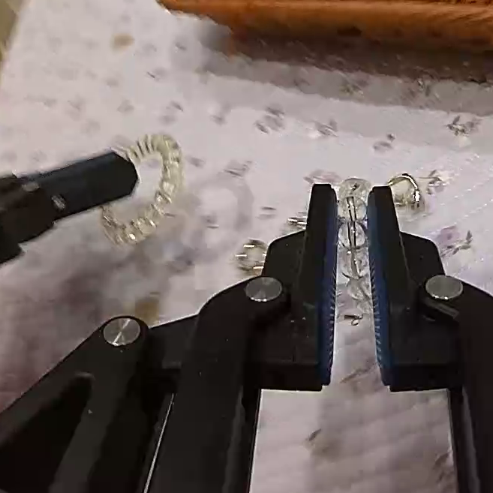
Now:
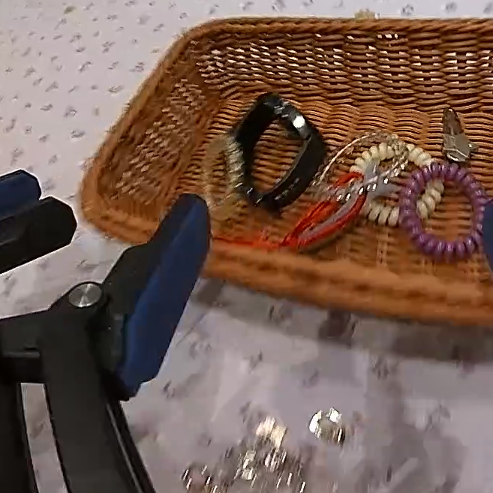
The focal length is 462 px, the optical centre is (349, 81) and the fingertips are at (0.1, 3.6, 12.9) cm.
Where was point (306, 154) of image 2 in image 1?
out of view
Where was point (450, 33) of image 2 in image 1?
out of view
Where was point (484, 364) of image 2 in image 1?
out of view
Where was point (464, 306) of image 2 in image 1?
out of view
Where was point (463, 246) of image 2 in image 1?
out of view
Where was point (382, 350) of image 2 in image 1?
[458, 110]
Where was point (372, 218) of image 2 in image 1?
out of view
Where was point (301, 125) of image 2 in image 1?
out of view
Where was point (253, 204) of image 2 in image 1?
out of view
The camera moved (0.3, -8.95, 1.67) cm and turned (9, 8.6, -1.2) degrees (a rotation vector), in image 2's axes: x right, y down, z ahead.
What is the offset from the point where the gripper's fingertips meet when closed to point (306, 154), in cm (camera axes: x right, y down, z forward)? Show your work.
In image 1: out of view, so can't triangulate
Estimated depth ≈ 26.0 cm
Right of the camera = (x − centre x) × depth / focal length = (306 − 349) × 26.0 / 462 = -2.4 cm
Down from the camera = (y − centre y) × depth / focal length = (154 − 81) × 26.0 / 462 = 4.1 cm
From the fingertips = (right, down, depth) − fingertips = (-2.4, 4.1, 26.0) − (0.1, 3.6, 12.9) = (-2.5, 0.5, 13.1) cm
Between the fingers? no
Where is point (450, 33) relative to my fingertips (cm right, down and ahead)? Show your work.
In image 1: out of view, so can't triangulate
Estimated depth ≈ 29.7 cm
Right of the camera = (x − centre x) × depth / focal length = (450 − 349) × 29.7 / 462 = 6.5 cm
Down from the camera = (y − centre y) × depth / focal length = (33 − 81) × 29.7 / 462 = -3.1 cm
From the fingertips = (right, down, depth) − fingertips = (6.5, -3.1, 29.7) − (0.1, 3.6, 12.9) = (6.4, -6.7, 16.8) cm
Between the fingers? no
